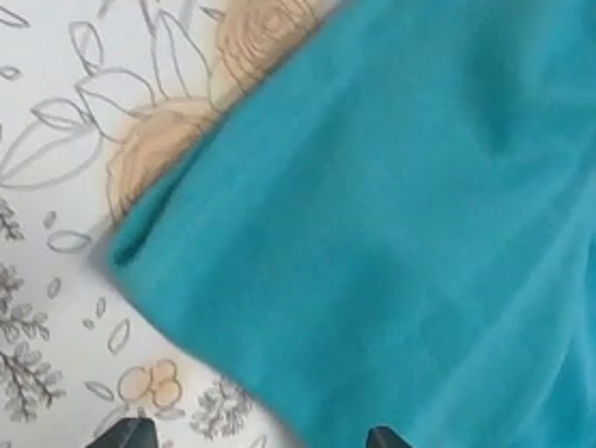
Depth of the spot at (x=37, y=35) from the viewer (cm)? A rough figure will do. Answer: Around 18 centimetres
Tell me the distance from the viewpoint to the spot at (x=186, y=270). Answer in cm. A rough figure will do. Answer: Around 20 centimetres
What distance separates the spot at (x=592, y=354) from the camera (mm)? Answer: Around 243 millimetres
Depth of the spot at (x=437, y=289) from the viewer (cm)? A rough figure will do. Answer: Around 21 centimetres
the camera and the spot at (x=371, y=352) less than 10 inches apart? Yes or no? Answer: Yes
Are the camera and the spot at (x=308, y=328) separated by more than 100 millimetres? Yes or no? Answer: Yes
